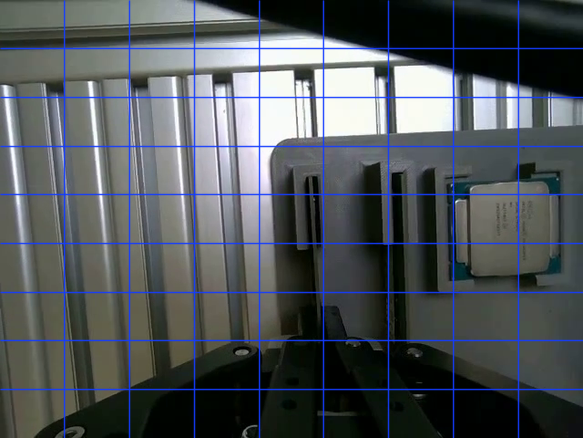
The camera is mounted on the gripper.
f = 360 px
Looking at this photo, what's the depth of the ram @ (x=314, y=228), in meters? 0.149
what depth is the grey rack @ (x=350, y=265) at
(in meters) 0.174
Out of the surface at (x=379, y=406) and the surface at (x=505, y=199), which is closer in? surface at (x=379, y=406)
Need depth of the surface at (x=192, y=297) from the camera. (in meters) 0.178
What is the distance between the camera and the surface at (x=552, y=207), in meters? 0.162
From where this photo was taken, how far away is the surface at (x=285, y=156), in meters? 0.171
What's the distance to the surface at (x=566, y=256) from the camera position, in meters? 0.165
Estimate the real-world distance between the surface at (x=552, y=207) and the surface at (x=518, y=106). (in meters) 0.056
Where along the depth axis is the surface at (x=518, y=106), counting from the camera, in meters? 0.180
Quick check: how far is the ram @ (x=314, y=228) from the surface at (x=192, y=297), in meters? 0.074
